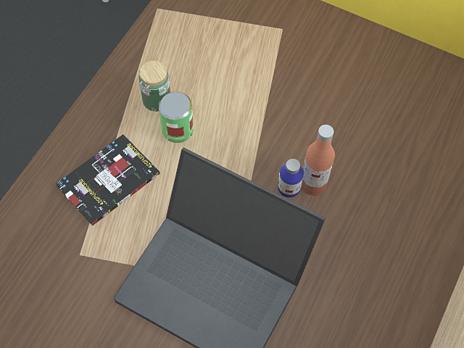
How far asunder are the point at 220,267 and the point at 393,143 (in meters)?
0.509

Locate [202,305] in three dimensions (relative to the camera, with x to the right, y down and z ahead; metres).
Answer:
(-0.061, 0.272, 1.537)

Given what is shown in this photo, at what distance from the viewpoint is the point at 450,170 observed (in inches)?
67.22

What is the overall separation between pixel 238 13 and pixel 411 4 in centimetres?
43.3

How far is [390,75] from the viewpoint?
182.8 centimetres

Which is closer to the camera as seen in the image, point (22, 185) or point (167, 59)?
point (22, 185)

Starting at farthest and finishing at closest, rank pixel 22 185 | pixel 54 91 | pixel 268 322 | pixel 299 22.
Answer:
pixel 54 91 > pixel 299 22 > pixel 22 185 > pixel 268 322

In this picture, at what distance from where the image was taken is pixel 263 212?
149.4 centimetres

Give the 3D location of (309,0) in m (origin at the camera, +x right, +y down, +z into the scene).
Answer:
(0.201, -0.451, 1.936)

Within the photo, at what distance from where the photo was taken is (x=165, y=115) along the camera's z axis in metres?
1.637

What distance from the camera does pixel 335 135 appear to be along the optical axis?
1.747 meters

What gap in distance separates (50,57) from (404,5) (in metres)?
1.570

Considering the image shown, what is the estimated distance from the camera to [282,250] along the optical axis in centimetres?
152.4

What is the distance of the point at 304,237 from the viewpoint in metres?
1.479

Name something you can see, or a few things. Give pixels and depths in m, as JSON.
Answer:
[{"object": "can", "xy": [176, 117], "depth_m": 1.634}, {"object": "book", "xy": [107, 179], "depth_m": 1.671}]

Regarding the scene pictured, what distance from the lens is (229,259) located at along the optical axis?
158.4 centimetres

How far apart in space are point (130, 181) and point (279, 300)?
0.427 m

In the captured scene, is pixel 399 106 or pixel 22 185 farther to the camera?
pixel 399 106
